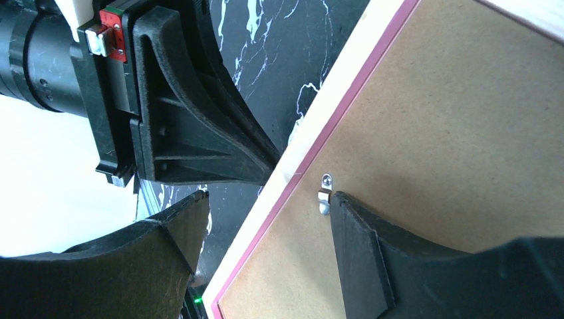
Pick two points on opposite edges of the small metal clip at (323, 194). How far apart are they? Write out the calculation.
Actual size: about 2.3 cm
Edge pixels: (322, 214), (326, 173)
Size in pixels = sqrt((326 - 322)^2 + (214 - 173)^2) = 41 px
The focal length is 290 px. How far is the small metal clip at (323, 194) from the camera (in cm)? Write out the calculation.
Distance = focal length * actual size / size in pixels = 290 * 2.3 / 41 = 16.3 cm
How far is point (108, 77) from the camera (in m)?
0.12
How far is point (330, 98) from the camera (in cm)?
14.3
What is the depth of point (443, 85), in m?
0.11
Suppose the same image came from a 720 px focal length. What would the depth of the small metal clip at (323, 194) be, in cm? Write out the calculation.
Distance = focal length * actual size / size in pixels = 720 * 2.3 / 41 = 40.4 cm
